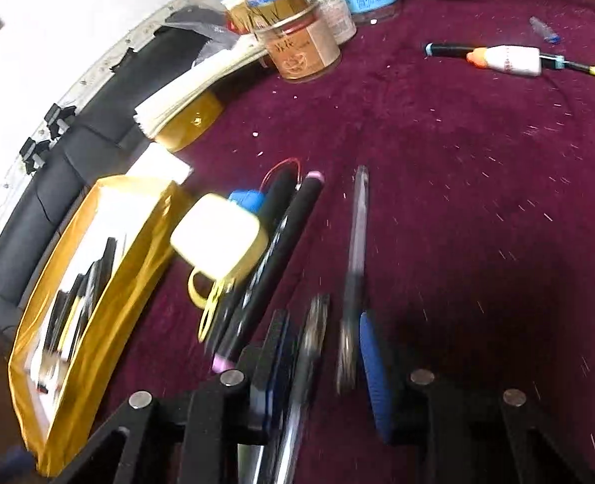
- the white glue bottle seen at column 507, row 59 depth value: 0.189 m
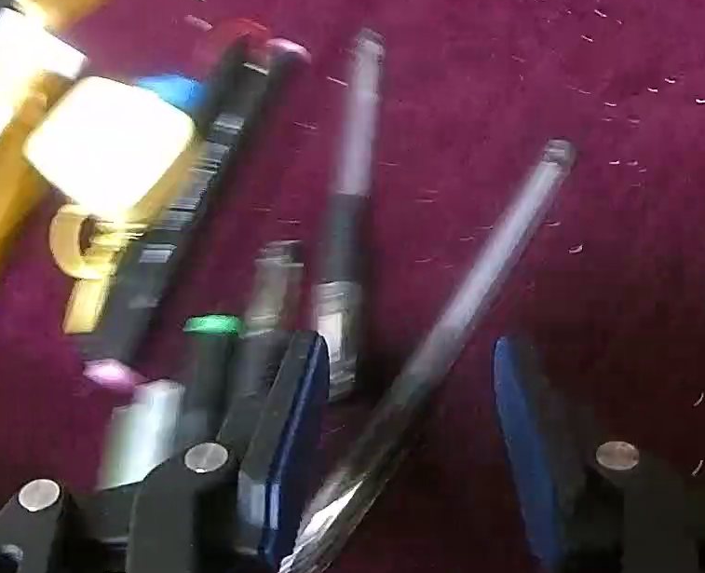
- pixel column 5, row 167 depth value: 0.229 m
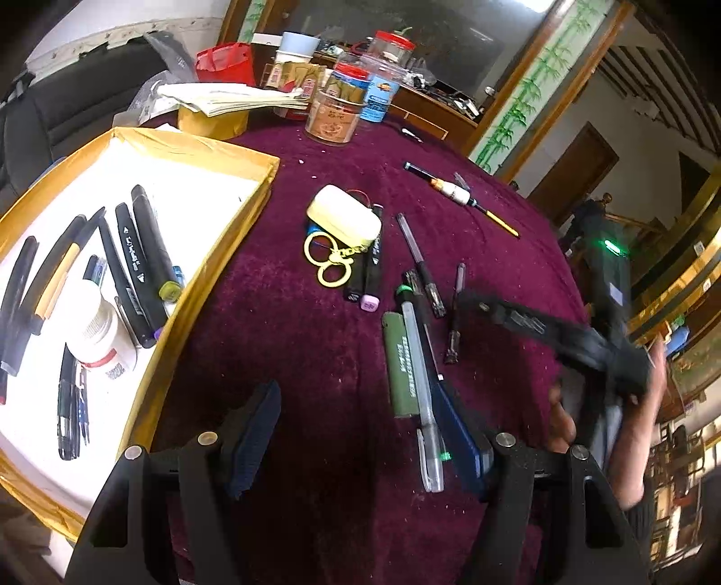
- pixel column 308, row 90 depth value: 0.351 m
